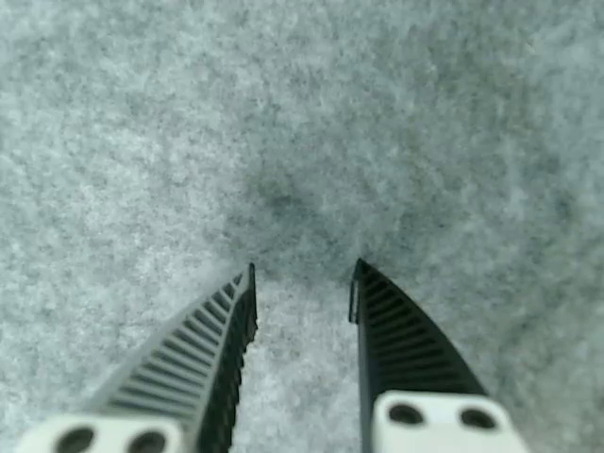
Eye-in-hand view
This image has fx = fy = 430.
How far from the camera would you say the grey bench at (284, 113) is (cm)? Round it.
Maybe 11 cm.
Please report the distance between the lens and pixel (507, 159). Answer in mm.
I'd say 115 mm.
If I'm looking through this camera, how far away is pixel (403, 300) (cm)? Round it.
10 cm, roughly.
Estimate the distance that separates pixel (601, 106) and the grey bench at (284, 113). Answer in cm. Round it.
Around 8 cm, point to point.
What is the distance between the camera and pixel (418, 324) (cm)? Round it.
Around 10 cm.
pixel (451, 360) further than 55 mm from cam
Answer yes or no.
yes
